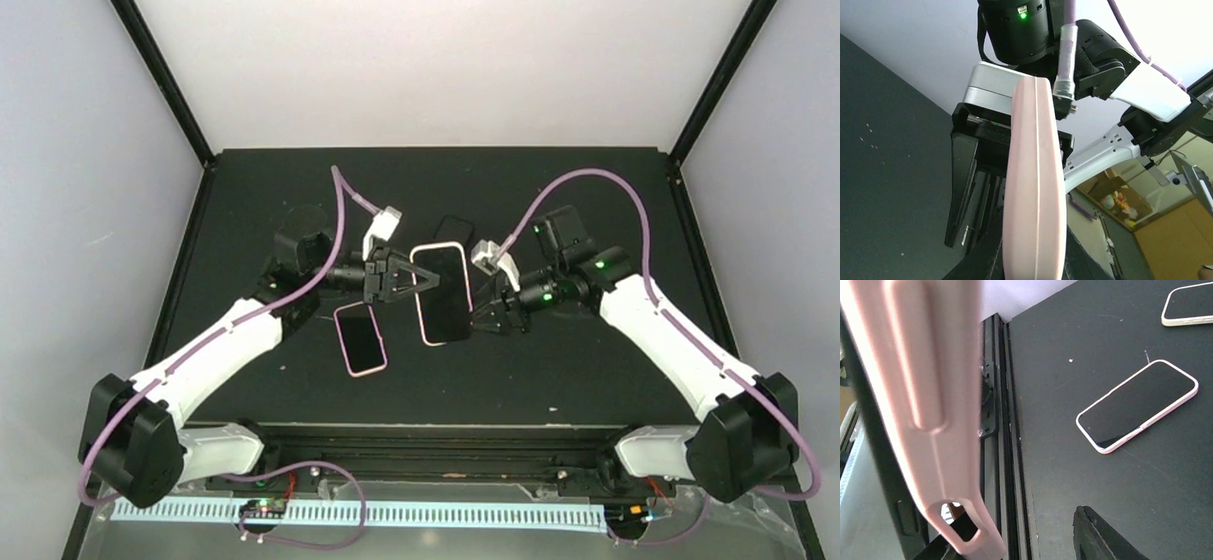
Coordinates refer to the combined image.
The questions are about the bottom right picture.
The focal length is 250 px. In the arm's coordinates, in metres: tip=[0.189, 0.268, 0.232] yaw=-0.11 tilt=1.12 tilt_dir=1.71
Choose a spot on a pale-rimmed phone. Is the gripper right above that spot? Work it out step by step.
Pale-rimmed phone: pixel (1195, 305)
Going straight down, the gripper lands at: (1028, 519)
Gap right in the image ≈ 0.182 m
Gap up in the image ≈ 0.346 m
Image right, in the arm's axes = (cos(yaw), sin(yaw)) = (cos(-0.11), sin(-0.11)) = (0.994, -0.110)
Image up, in the arm's axes = (-sin(yaw), cos(yaw)) = (0.110, 0.994)
Move = gap right × image right + gap up × image up = 0.182 × (0.994, -0.110) + 0.346 × (0.110, 0.994) = (0.219, 0.324) m
Target = tip + move = (0.189, 0.268) + (0.219, 0.324) = (0.408, 0.592) m
Length of the move = √(0.219² + 0.324²) = 0.391 m
Lined up (within 0.02 m)? 0.391 ≥ 0.02, so no
